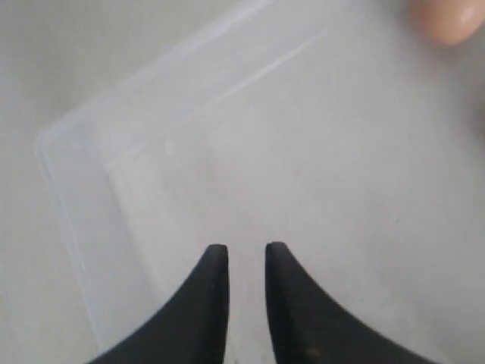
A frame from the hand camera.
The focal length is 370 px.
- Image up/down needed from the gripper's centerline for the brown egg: up
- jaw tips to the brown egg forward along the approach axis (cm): 12.3
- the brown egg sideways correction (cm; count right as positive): 11.6
